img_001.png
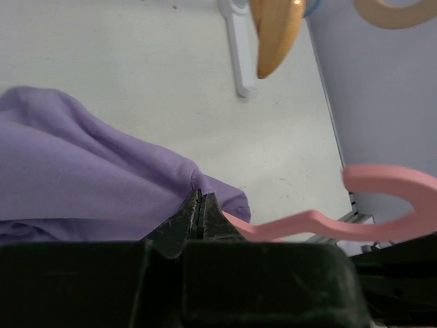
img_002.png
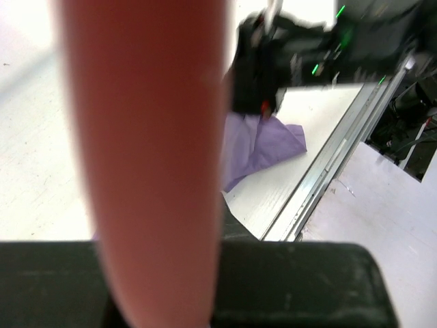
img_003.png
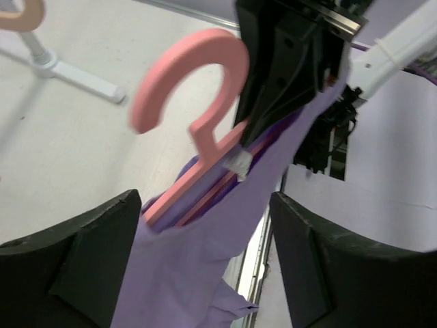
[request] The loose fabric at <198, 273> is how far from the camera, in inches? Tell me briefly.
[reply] The camera is 13.9 inches from the loose fabric at <198, 273>.
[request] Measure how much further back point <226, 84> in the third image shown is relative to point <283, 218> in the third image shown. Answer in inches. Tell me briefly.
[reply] It's 1.7 inches deeper.
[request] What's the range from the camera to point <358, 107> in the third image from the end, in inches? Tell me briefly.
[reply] 27.2 inches or so.
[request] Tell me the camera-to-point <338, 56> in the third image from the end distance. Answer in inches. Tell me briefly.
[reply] Roughly 27.3 inches from the viewpoint.
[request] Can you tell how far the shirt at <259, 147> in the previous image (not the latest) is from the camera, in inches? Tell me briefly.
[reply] 17.2 inches, roughly.
